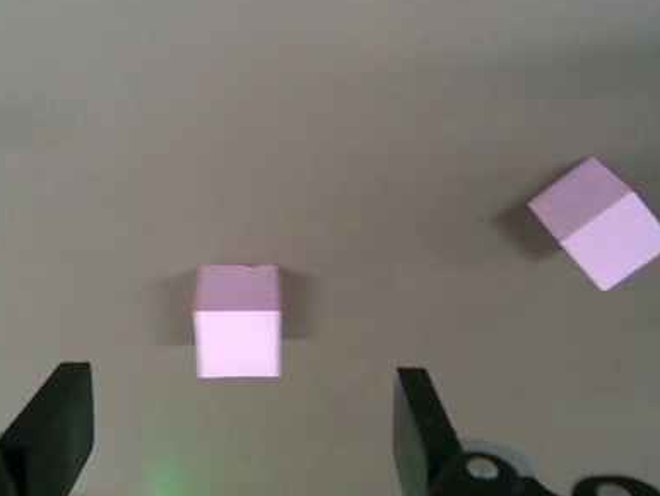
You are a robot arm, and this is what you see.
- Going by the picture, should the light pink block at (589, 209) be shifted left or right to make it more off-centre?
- right
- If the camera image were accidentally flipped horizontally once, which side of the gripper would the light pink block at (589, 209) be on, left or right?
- left
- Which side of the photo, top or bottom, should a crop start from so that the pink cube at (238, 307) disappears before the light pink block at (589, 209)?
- bottom
